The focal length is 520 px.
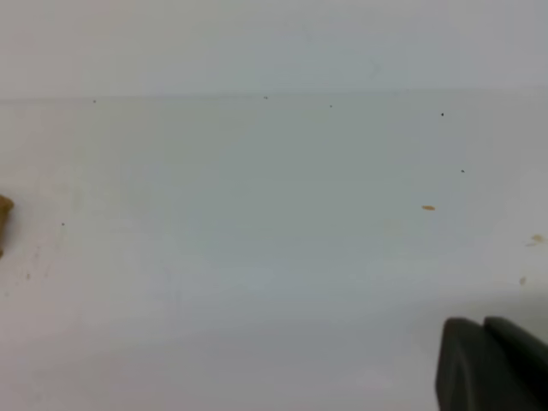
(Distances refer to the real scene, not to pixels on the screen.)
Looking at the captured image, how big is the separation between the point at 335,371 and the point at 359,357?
0.063 ft

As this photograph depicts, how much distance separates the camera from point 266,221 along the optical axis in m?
0.423

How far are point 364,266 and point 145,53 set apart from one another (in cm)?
33.5

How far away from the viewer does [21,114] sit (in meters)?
0.534

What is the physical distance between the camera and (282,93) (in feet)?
1.948

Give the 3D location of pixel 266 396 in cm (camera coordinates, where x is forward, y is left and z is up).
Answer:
(29.9, -0.1, -10.1)

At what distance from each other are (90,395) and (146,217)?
0.527 feet

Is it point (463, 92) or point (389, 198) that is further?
point (463, 92)

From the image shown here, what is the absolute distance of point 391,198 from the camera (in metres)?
0.459

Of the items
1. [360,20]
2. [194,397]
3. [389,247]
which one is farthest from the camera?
[360,20]

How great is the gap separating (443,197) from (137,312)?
28.4cm

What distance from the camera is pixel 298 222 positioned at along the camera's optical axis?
42.5 centimetres

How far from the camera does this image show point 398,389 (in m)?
0.309

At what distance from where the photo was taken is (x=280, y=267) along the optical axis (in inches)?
15.06

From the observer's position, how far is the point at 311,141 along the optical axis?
526mm

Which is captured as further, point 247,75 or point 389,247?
point 247,75

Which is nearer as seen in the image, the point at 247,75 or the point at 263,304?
the point at 263,304

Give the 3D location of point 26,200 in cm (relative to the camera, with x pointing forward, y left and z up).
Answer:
(42.1, 19.0, 1.6)

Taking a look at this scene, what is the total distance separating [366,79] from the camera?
1.938 feet

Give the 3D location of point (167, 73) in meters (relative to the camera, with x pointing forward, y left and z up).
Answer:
(0.569, 0.106, 0.161)

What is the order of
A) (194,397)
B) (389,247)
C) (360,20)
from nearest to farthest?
(194,397) → (389,247) → (360,20)

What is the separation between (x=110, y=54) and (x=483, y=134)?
0.401 meters

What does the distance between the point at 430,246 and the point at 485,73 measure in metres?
0.286
